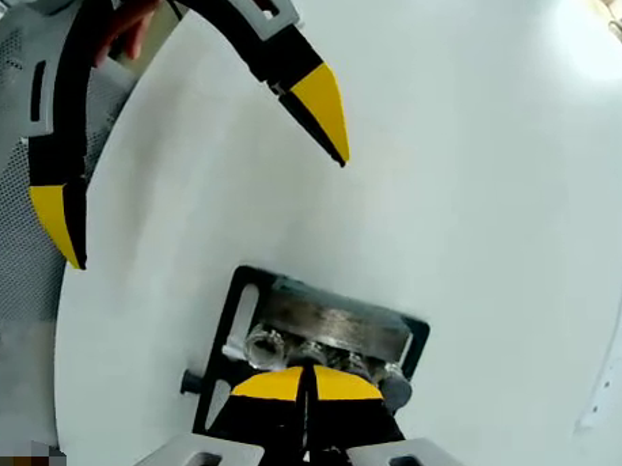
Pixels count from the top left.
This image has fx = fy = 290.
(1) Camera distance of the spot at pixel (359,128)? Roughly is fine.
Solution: 20 cm
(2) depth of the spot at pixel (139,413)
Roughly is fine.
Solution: 18 cm
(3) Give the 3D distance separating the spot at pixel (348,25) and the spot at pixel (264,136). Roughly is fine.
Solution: 14 cm
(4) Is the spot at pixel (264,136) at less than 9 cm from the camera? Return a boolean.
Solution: false
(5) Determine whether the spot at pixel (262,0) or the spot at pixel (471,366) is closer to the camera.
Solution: the spot at pixel (262,0)
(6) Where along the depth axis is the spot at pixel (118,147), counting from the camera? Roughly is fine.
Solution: 20 cm
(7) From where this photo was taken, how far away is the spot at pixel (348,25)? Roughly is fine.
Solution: 21 cm
